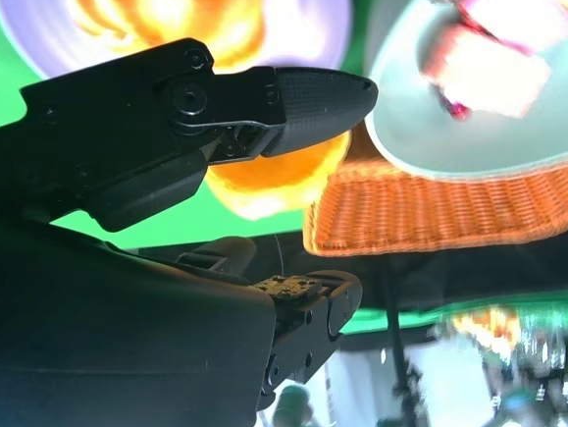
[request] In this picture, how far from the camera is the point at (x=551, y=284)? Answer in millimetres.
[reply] 812 millimetres
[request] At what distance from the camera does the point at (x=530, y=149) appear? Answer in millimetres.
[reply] 265 millimetres
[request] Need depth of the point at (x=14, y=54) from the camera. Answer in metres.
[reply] 0.247 metres
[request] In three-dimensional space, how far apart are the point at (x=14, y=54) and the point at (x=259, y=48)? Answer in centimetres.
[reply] 16.3 centimetres
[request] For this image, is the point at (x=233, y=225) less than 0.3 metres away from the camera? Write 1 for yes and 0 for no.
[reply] 0
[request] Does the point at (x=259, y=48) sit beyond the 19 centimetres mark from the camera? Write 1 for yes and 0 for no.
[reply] 1
